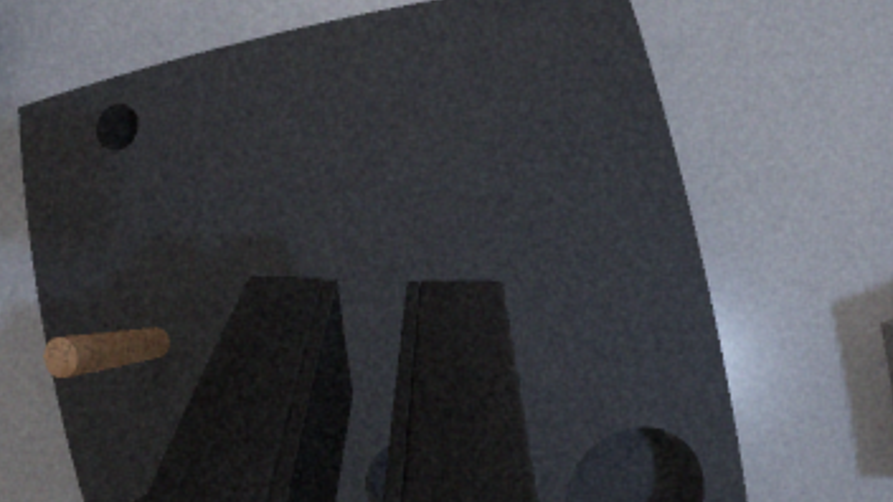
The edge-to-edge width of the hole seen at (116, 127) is 1.2 centimeters.
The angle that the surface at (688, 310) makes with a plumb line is 90°.
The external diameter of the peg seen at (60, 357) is 0.7 centimeters.
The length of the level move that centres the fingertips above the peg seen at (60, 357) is 5.5 centimeters.
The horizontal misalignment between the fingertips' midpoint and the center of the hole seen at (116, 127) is 8.1 centimeters.
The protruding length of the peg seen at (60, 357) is 4.4 centimeters.
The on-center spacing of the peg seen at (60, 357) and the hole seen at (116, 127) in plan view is 5.2 centimeters.
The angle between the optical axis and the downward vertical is 4°.
